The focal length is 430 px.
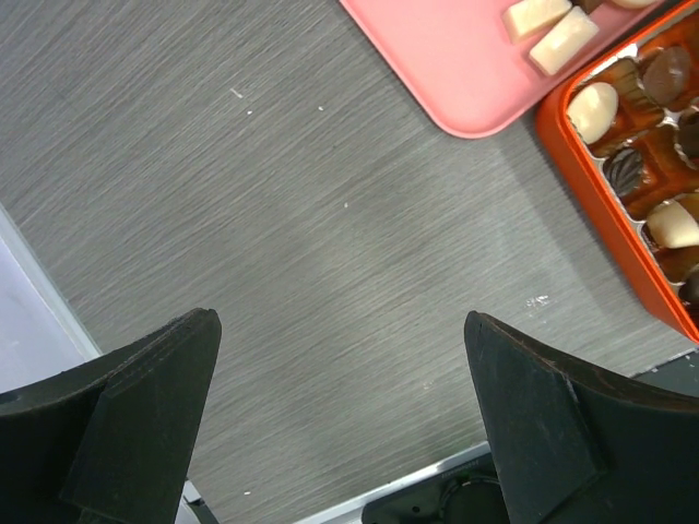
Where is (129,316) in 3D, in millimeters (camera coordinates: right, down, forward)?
(-197, 46, 380)

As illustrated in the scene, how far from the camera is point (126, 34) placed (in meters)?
0.330

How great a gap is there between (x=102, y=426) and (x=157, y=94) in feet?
1.059

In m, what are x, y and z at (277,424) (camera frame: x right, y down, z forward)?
(-0.063, 0.139, 0.373)

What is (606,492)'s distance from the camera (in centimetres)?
7.0

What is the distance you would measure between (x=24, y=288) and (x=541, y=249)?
0.478m

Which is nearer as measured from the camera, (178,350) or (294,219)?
(178,350)

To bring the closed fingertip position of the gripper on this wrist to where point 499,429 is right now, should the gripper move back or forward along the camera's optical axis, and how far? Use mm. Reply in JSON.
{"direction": "back", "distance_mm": 32}

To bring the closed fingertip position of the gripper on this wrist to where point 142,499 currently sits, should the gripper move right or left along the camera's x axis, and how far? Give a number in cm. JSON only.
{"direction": "left", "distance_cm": 4.3}

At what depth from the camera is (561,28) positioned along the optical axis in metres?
0.259

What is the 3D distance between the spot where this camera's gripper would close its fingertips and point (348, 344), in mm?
202

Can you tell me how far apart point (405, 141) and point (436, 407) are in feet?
0.682

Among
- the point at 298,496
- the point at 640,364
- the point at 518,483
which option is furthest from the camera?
the point at 298,496

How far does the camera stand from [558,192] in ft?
0.965

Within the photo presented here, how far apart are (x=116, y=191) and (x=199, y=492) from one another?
28.8 cm

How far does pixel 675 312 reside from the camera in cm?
24.7

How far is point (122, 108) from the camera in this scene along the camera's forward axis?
343 mm

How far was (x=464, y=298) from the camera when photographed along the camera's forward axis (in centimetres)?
32.1

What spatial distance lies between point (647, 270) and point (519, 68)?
0.150 metres

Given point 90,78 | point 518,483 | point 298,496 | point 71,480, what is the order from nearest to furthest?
point 71,480 → point 518,483 → point 90,78 → point 298,496

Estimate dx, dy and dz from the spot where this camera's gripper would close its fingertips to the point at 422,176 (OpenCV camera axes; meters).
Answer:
(0.055, -0.082, 0.160)

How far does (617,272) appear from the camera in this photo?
0.296 metres

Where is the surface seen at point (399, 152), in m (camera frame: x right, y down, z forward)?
(0.035, -0.081, 0.309)

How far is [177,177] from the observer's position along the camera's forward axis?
345 millimetres

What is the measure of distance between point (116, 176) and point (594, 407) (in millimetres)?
382

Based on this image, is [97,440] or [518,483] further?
[518,483]
